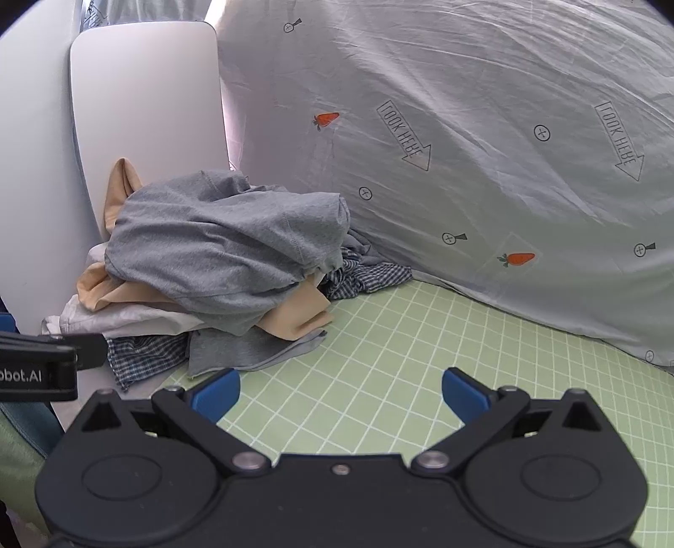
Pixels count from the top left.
<question>Give me the range from the camera to the green checked mat at (421, 337).</question>
<answer>Estimated at 515 mm.</answer>
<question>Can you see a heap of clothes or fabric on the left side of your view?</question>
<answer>Yes, there is a heap of fabric on the left.</answer>
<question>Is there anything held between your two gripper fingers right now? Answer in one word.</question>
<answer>No</answer>
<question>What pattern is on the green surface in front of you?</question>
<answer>A grid of white lines</answer>
<question>Which one is farther, camera-wise: the spot at pixel (486, 79) or the spot at pixel (222, 51)?</question>
<answer>The spot at pixel (222, 51) is more distant.</answer>
